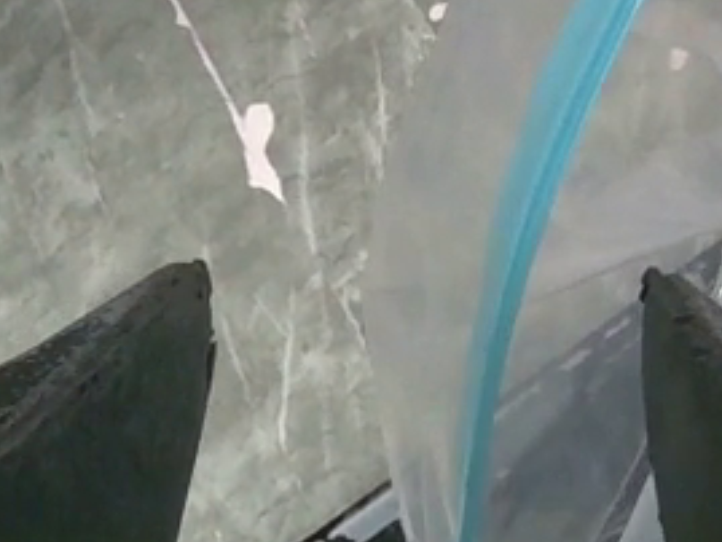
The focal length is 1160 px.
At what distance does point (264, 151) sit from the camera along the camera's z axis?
39.0cm

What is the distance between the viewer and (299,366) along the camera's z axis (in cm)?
39.6

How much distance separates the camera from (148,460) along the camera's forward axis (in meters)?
0.125

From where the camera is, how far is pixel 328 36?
15.61 inches

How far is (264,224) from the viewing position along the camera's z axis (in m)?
0.391

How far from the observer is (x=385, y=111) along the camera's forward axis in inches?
15.98

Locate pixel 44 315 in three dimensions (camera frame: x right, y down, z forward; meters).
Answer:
(-0.095, 0.012, 0.367)

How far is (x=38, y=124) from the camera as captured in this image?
0.364m

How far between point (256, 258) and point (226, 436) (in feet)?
0.190

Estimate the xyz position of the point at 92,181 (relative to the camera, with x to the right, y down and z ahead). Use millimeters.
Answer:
(-83, -29, 370)

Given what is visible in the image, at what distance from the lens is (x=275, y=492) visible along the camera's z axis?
0.395 metres

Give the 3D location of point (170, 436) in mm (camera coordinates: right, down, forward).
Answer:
(-21, 18, 133)

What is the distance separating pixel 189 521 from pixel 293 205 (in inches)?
4.20

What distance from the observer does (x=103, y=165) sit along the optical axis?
372 millimetres
